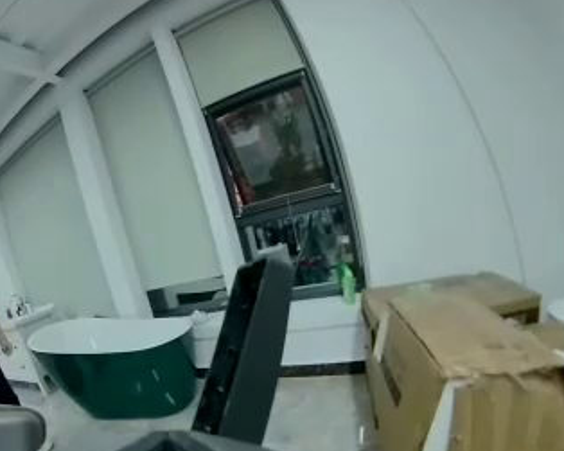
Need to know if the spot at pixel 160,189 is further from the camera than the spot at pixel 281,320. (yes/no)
Yes.
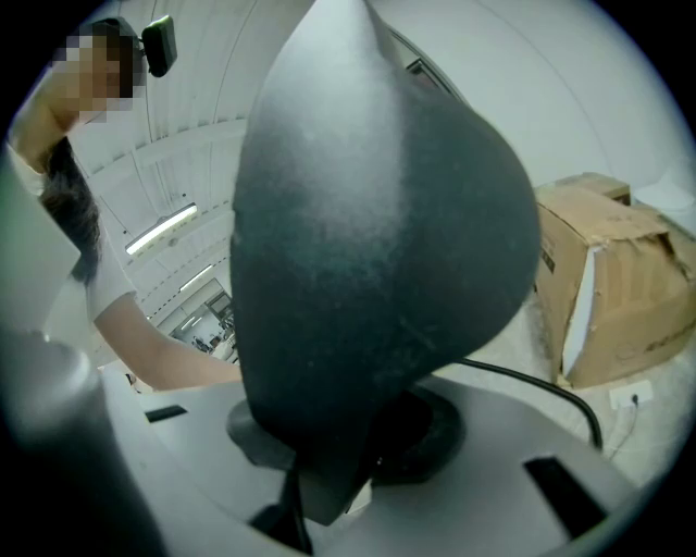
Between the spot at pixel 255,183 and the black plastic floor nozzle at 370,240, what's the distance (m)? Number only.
0.05
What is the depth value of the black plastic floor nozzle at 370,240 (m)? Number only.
0.06
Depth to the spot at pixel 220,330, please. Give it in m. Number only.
5.61
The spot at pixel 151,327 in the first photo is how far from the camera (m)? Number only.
1.61
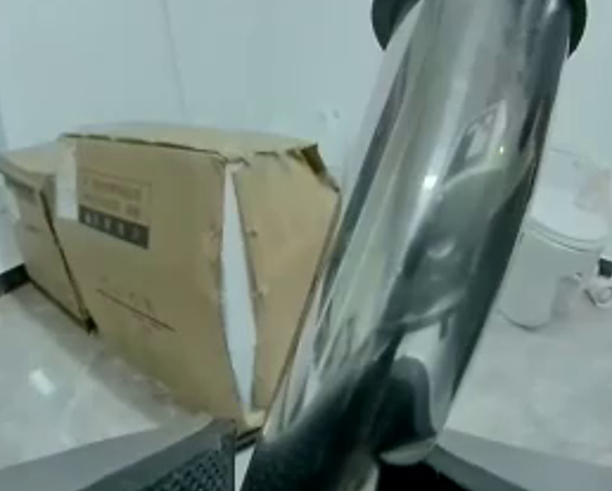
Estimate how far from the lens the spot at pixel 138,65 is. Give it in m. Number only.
1.43
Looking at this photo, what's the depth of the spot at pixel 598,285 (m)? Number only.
1.43
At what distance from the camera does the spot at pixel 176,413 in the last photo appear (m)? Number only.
0.86
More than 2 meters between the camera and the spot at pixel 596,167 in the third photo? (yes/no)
No.
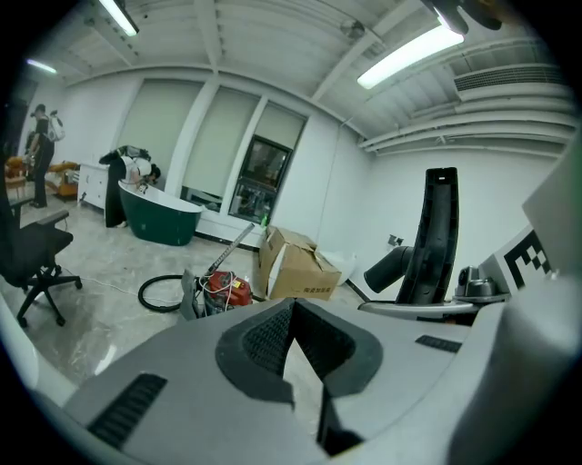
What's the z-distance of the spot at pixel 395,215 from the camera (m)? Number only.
1.80
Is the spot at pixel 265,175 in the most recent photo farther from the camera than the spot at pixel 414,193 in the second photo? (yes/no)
Yes.
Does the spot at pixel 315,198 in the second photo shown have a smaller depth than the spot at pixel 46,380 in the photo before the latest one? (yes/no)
Yes.
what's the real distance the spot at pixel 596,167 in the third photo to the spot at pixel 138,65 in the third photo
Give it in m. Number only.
1.94
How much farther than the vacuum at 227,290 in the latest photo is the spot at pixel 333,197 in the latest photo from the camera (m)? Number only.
1.71
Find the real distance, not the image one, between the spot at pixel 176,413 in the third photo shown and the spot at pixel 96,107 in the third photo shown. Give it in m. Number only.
1.25
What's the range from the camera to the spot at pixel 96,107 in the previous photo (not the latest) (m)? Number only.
1.32
